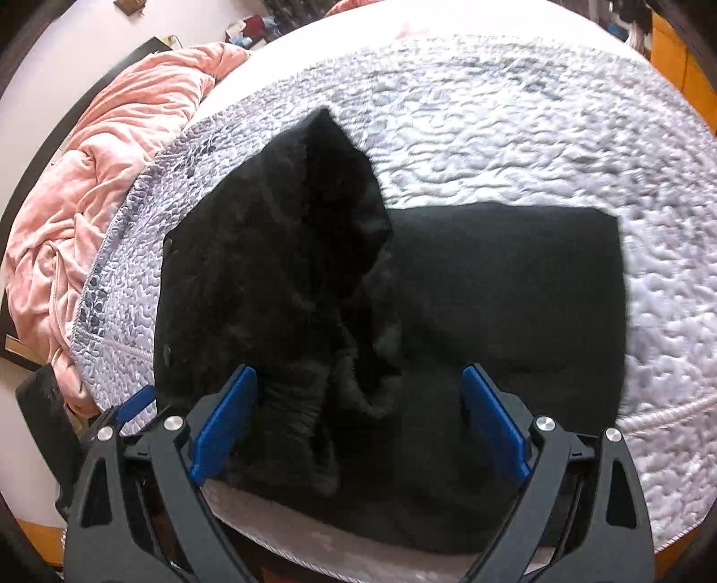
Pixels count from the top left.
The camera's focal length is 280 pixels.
Operator: For this image, determine the depth of the point at [541, 178]. Answer in a sentence.
Robot: From the viewpoint of this photo, the point at [541, 178] is 17.9 centimetres away.
Operator: Report the depth value at the point at [511, 472]. Answer in a sentence.
Robot: The z-distance from the camera to the point at [511, 472] is 6.0 centimetres.
Operator: Is the point at [377, 147] or is the point at [442, 341] the farther one from the camera? Answer in a sentence.
Robot: Depth comparison of the point at [377, 147] and the point at [442, 341]: the farther is the point at [377, 147].
Operator: which is deeper the point at [423, 445] or the point at [434, 171]
Answer in a sentence.
Robot: Of the two, the point at [423, 445] and the point at [434, 171], the farther is the point at [434, 171].
Operator: Guess how far the point at [495, 280] is from the lens. Answer in a sentence.
Robot: From the viewpoint of this photo, the point at [495, 280] is 11.5 centimetres away.
Operator: Say how far the point at [423, 445] is from the point at [495, 280]. Answer in a sentence.
Robot: distance from the point at [423, 445] to the point at [495, 280] is roughly 8.3 centimetres
Operator: What's the length of the vector from the point at [377, 147] to the point at [434, 171]? Answer in a sentence.
Robot: The distance of the point at [377, 147] from the point at [434, 171] is about 7.5 centimetres.
